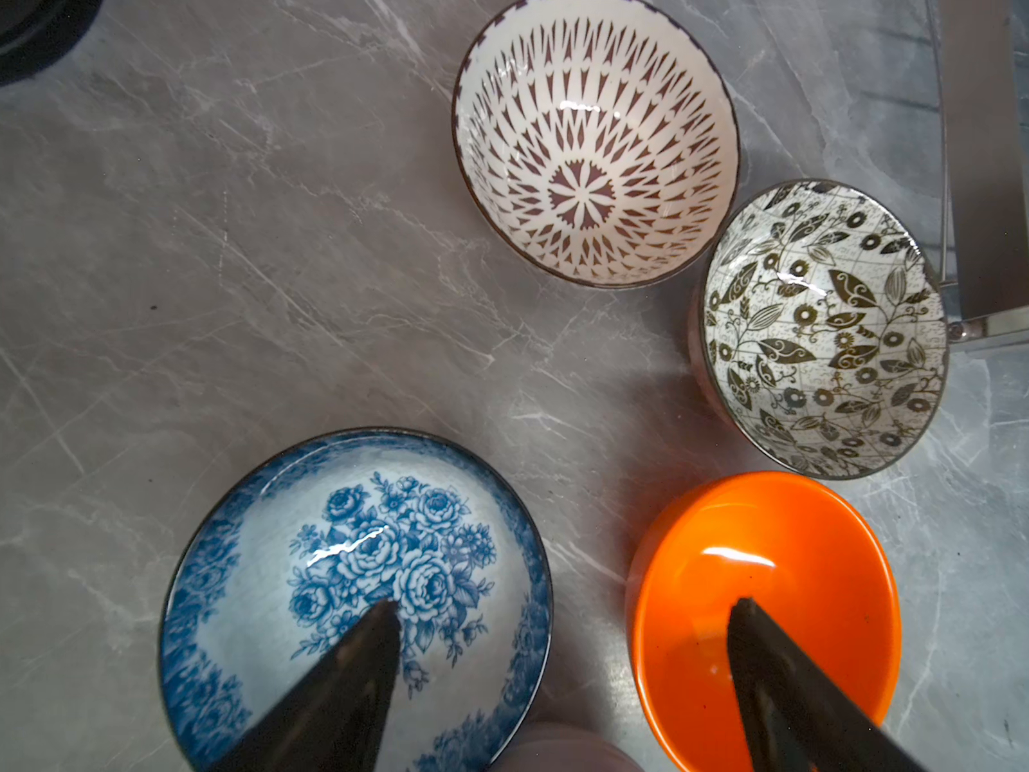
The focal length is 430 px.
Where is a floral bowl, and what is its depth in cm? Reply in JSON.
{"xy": [372, 516], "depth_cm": 18.1}
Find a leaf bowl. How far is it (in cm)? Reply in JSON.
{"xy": [819, 344], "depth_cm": 22.4}
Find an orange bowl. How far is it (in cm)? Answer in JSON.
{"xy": [763, 537], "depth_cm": 19.0}
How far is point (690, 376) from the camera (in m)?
0.225
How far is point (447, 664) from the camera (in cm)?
17.6
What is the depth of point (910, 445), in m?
0.179
